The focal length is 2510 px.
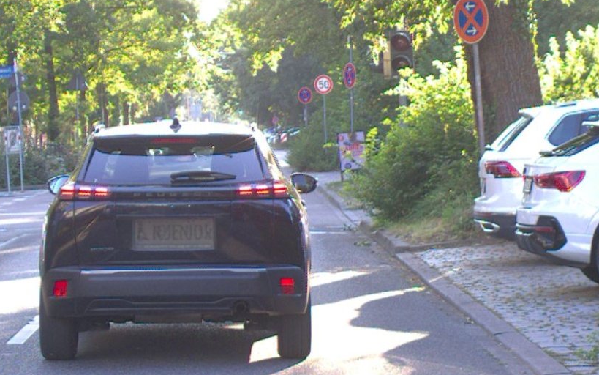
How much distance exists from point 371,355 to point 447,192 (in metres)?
18.8

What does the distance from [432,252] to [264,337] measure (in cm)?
1353

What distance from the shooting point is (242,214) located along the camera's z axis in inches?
605

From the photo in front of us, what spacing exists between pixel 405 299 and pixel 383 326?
9.63 feet

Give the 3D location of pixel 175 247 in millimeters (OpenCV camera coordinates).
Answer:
(-756, 364, 15281)

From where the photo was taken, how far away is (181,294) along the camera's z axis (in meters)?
15.2

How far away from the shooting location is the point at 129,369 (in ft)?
51.8

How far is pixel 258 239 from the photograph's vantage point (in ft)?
50.4

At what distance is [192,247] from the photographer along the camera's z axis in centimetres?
1528

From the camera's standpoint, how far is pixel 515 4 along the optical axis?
3053 cm

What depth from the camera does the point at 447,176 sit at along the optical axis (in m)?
35.4

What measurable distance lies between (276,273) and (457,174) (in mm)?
20012

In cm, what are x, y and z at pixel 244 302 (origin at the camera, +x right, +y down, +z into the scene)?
(-33, 70, 1531)

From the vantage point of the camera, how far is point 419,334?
18.4 metres

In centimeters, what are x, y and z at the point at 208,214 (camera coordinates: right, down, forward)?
(-56, 16, 1532)

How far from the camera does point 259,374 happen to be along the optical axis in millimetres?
15372
